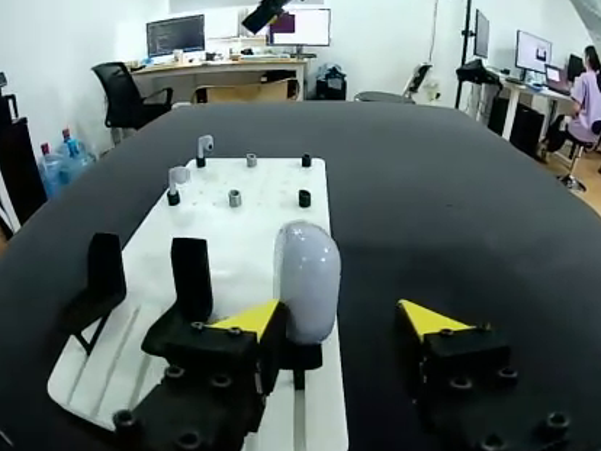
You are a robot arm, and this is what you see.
Q1. What's nearer the camera in this picture, point (591, 186) or point (492, 253)? Tell me briefly.
A1. The nearer one is point (492, 253).

Q2. Between point (266, 52) and point (112, 92), which is nearer the lens? Tell me briefly.
A2. I'd say point (112, 92).

Q3. Checking: how far is point (270, 327) from my camera right now? Tell me briefly.
A3. Close to 0.10 m.

Q4. distance from camera to point (495, 174)? Tell me briefly.
A4. Close to 0.32 m.

Q5. I want to know how far point (362, 5) is from the camera. Tell me briefly.
A5. 2.19 m, roughly.

Q6. What's the distance between point (112, 92) and point (266, 52)? Tell me briefly.
A6. approx 1.29 m

Q7. Roughly how far is point (495, 174) from point (591, 186) in the actual scene? Tell me briefly.
A7. I get 2.60 m.

